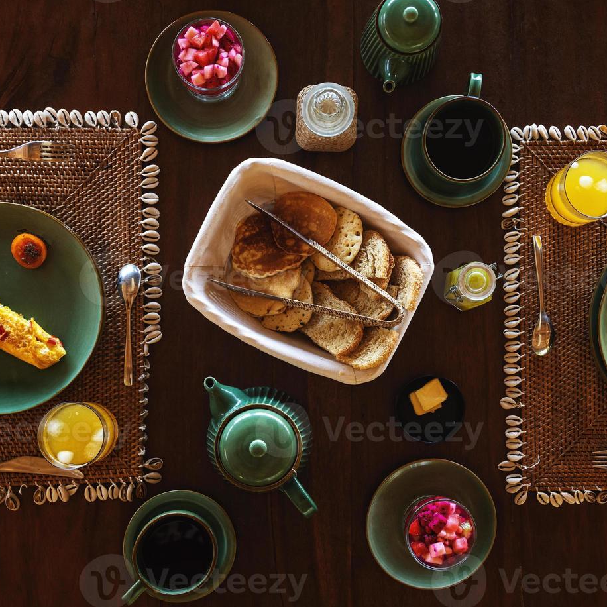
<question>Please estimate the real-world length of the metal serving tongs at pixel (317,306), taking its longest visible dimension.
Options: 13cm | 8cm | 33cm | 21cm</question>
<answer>21cm</answer>
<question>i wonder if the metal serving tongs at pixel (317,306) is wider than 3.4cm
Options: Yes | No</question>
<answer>Yes</answer>
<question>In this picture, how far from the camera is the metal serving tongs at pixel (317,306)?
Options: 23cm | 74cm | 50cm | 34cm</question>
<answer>74cm</answer>
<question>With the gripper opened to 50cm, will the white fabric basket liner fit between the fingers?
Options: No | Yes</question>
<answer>Yes</answer>
